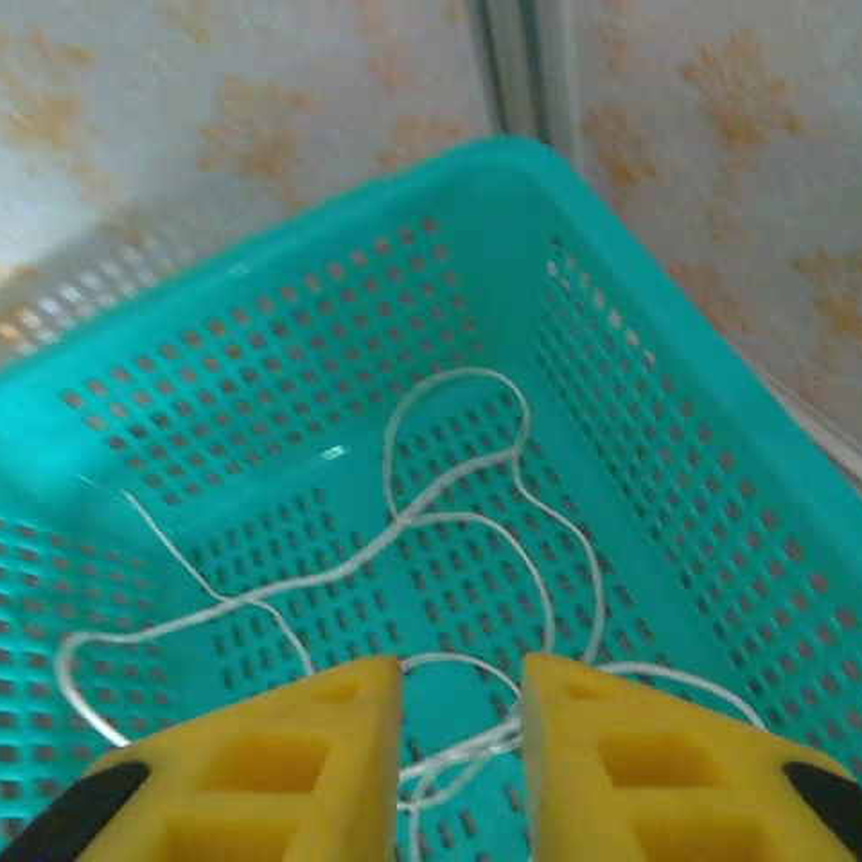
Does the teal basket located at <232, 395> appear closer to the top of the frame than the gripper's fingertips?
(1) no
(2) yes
2
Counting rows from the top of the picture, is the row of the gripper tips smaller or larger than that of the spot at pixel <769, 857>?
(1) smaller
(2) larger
1
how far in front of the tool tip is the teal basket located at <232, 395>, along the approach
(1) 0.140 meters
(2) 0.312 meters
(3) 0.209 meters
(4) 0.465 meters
3
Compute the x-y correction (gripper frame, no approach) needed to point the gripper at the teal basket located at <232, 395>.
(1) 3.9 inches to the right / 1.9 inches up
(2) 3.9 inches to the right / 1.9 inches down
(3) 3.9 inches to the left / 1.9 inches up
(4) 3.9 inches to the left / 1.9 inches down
4
